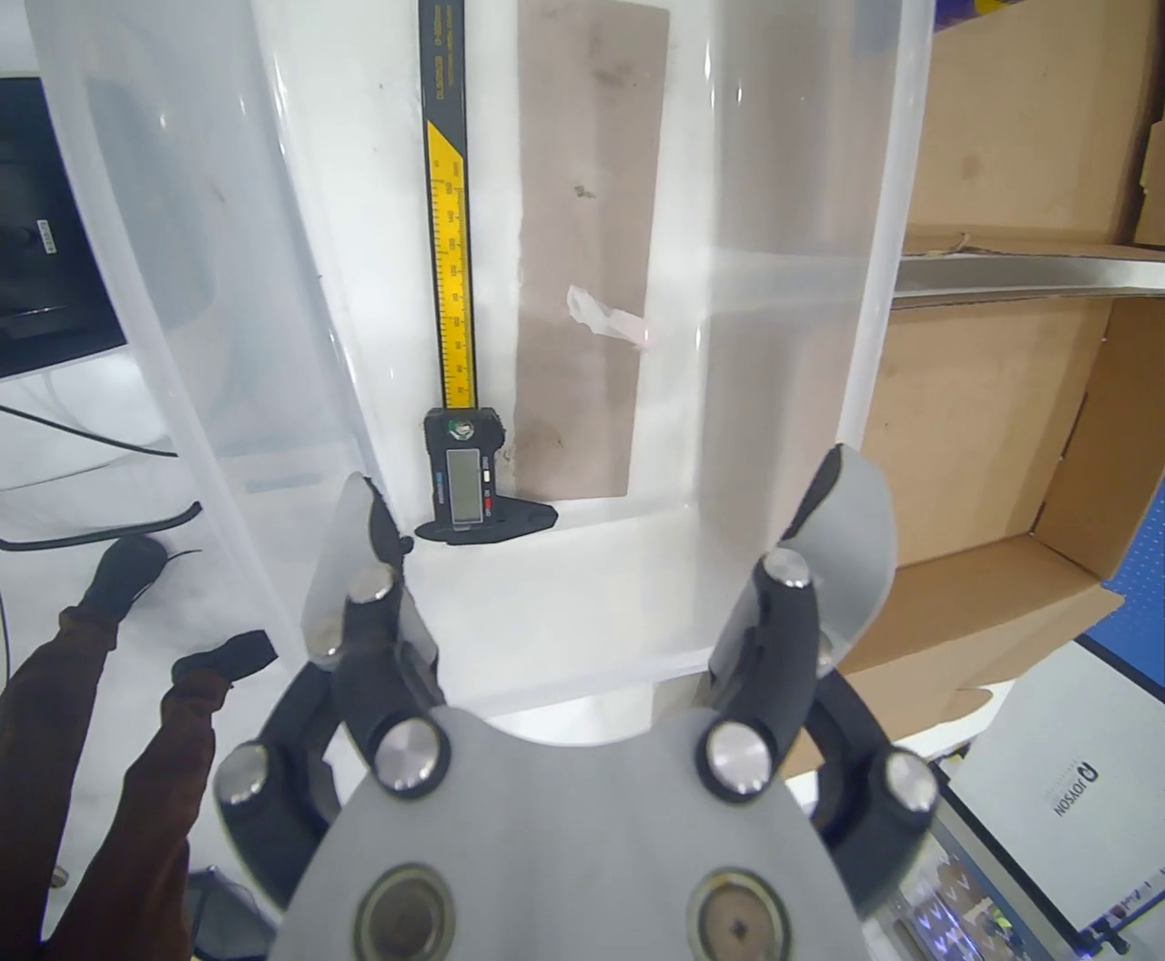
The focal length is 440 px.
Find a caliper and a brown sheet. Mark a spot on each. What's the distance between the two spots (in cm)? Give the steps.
Caliper: at (450, 271), depth ≈ 17.5 cm
Brown sheet: at (589, 227), depth ≈ 18.6 cm
Offset across the image ≈ 6.1 cm
Depth offset = 18.6 - 17.5 = 1.1 cm
Total distance = √(offset across the image² + depth offset²) = √(6.1² + 1.1²) = 6.2 cm
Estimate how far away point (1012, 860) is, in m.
1.93
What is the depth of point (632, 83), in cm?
16.7
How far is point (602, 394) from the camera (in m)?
0.22
